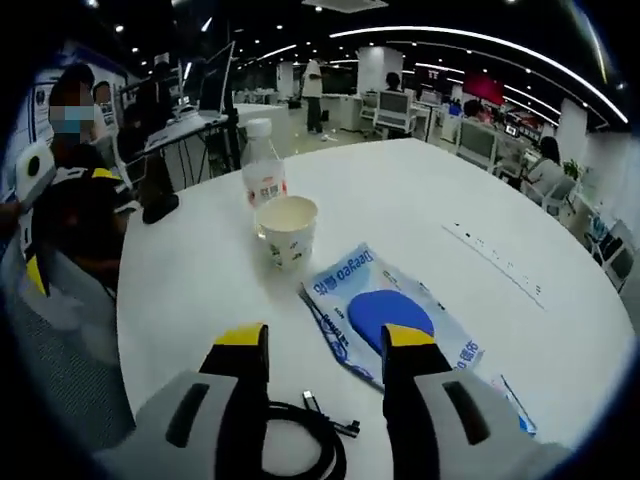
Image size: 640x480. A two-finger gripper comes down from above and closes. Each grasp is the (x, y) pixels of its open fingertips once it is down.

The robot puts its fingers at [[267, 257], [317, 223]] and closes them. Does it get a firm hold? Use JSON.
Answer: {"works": true}

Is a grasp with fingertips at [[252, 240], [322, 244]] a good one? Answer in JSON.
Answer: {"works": true}

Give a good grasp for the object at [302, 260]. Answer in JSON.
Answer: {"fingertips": [[254, 240], [323, 233]]}

